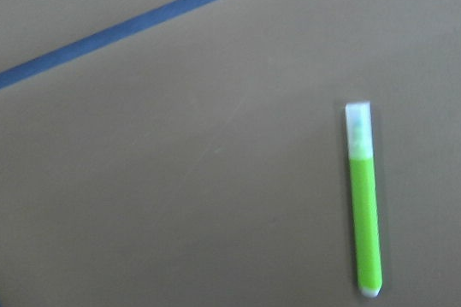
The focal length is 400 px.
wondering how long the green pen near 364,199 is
Roughly 133 mm at its longest.
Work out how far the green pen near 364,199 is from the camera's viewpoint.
Around 263 mm.
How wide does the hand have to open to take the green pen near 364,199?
Somewhere near 16 mm.
